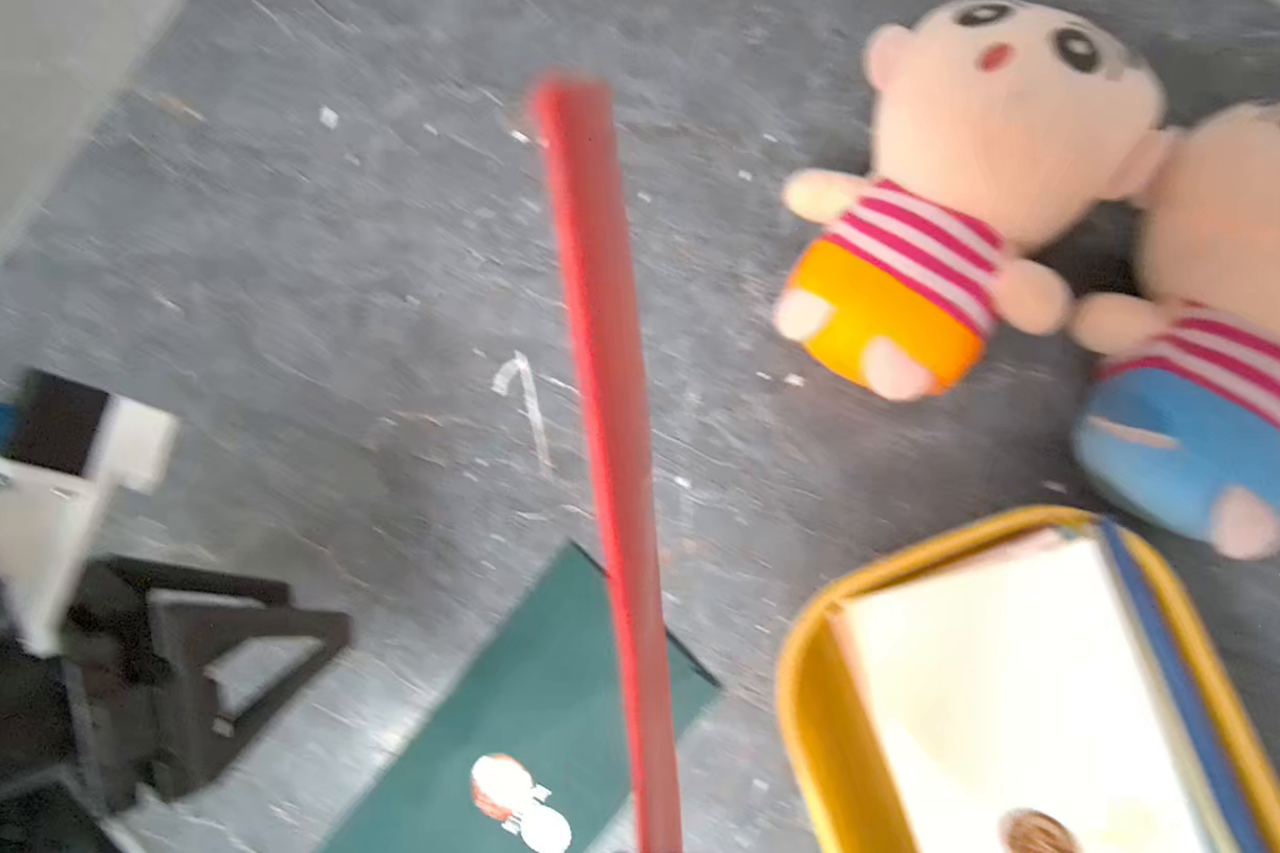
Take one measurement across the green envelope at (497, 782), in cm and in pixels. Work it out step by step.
Physical span ≈ 10.4 cm
Endpoints: (425, 724), (583, 852)
Apparent span = √((583 - 425)² + (852 - 724)²) = 203 px
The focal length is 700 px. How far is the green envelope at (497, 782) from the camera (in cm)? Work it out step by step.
Depth = focal length · physical span / apparent span = 700 · 10.4 / 203 = 35.9 cm
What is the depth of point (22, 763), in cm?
24.1
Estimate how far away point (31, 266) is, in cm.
45.3
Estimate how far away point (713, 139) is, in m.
0.396
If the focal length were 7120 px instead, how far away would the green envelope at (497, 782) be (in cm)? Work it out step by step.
Depth = focal length · physical span / apparent span = 7120 · 10.4 / 203 = 364.8 cm
